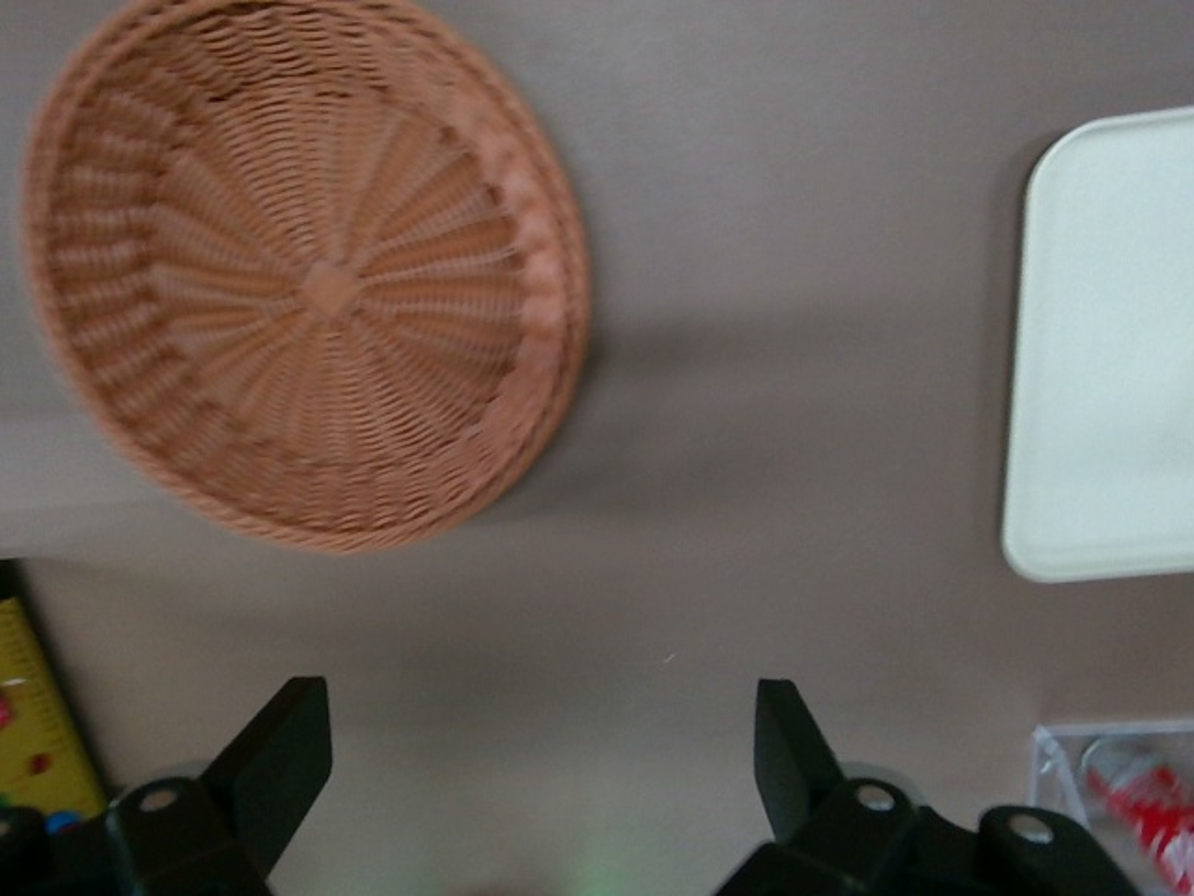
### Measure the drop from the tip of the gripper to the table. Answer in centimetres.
29.0 centimeters

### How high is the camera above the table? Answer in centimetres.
42.4 centimeters

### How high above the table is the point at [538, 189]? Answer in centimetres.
5.1 centimeters

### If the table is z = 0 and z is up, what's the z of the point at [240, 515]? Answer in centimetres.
5.8 centimeters

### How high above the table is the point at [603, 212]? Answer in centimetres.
0.0 centimeters

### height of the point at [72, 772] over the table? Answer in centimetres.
3.4 centimeters

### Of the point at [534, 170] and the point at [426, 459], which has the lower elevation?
The point at [426, 459]

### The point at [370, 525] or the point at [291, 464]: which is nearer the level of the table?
The point at [291, 464]

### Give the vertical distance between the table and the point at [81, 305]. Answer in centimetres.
4.5 centimeters

